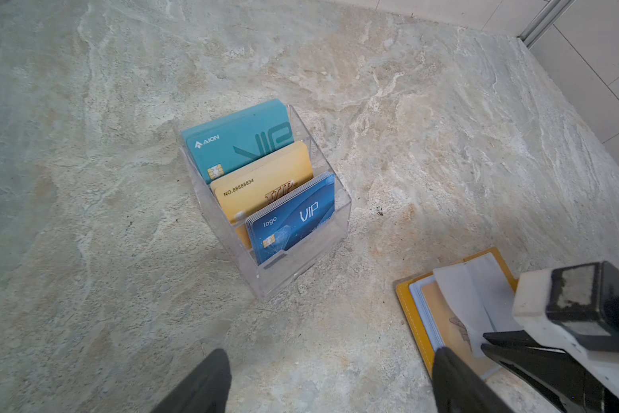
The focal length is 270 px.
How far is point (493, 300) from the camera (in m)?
0.297
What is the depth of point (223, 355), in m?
0.093
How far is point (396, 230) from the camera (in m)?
0.303
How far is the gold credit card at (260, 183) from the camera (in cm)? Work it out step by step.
Real size ≈ 8.4 cm
Opposite edges: (219, 204), (309, 159)
Size in pixels = √((309 − 219)² + (204 − 159)²) = 101 px
Distance from the camera = focal length × real size / size in pixels = 270 × 8.4 / 101 = 22.5 cm
